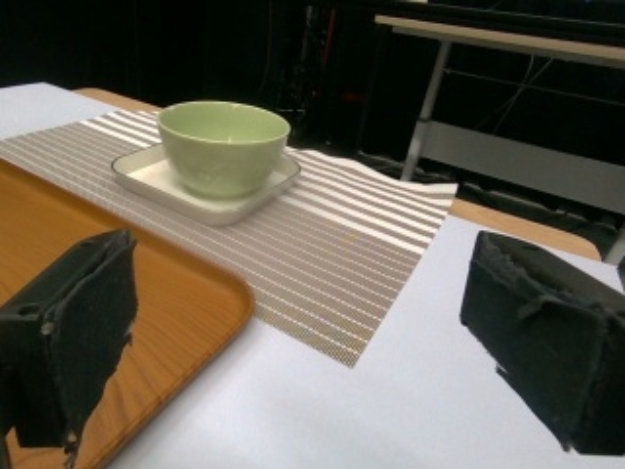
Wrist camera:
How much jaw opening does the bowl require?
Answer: 10.2cm
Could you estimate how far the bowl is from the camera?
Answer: 34.1cm
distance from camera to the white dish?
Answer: 36.1cm
